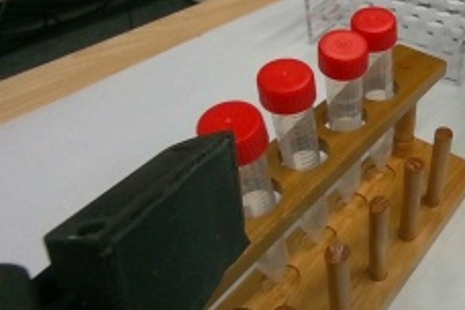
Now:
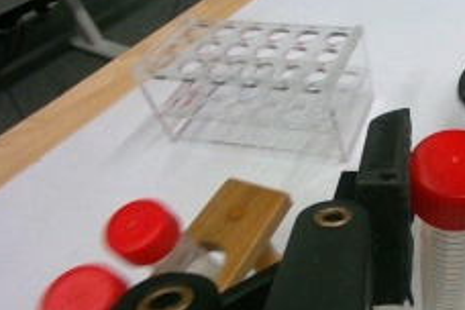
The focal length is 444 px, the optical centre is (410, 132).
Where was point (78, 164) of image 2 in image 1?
[232, 44]
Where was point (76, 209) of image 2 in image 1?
[230, 74]
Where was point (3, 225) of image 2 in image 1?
[174, 73]
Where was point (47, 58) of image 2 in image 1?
out of view
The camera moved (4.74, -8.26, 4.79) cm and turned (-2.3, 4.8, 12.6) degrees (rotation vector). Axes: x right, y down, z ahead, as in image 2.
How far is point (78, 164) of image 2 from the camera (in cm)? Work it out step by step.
Match in image 1: (232, 44)
Lens distortion: small
Corrected for the turn = (232, 44) rotated by (2.3, -4.8, -12.6) degrees = (168, 69)
Disparity in y = 69 - 164 = -95 px
Pixels from centre = 69 - 132 = -63 px
Depth = (focal length · move down - pixels from centre · move ahead) / disparity = (444 · (-8.26) - (-63) · 4.79) / (-95) = (-3667.44 - (-301.77)) / (-95) = -3365.67 / (-95) = 35.4 cm
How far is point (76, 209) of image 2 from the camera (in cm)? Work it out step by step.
Match in image 1: (230, 74)
Lens distortion: small
Corrected for the turn = (230, 74) rotated by (2.3, -4.8, -12.6) degrees = (174, 100)
Disparity in y = 100 - 209 = -109 px
Pixels from centre = 100 - 132 = -32 px
Depth = (focal length · move down - pixels from centre · move ahead) / disparity = (444 · (-8.26) - (-32) · 4.79) / (-109) = (-3667.44 - (-153.28)) / (-109) = -3514.16 / (-109) = 32.2 cm
